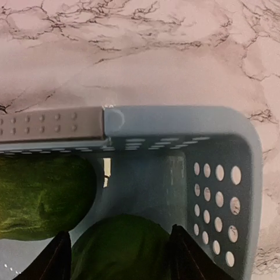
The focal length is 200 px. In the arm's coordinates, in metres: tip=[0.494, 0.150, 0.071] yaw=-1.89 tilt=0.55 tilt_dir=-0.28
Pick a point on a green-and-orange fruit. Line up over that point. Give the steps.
Green-and-orange fruit: at (21, 195)
Where the gripper would land: (118, 240)
Gap right in the picture ≈ -0.053 m
Gap up in the picture ≈ 0.021 m
Picture right, in the arm's axes = (cos(yaw), sin(yaw)) = (cos(-1.89), sin(-1.89)) = (-0.314, -0.949)
Picture up, in the arm's axes = (-sin(yaw), cos(yaw)) = (0.949, -0.314)
Move = gap right × picture right + gap up × picture up = -0.053 × (-0.314, -0.949) + 0.021 × (0.949, -0.314) = (0.037, 0.044) m
Goal = tip + move = (0.494, 0.150) + (0.037, 0.044) = (0.531, 0.194) m
Distance to move = √(0.037² + 0.044²) = 0.057 m
Lined up already (within 0.02 m)? 0.057 ≥ 0.02, so no
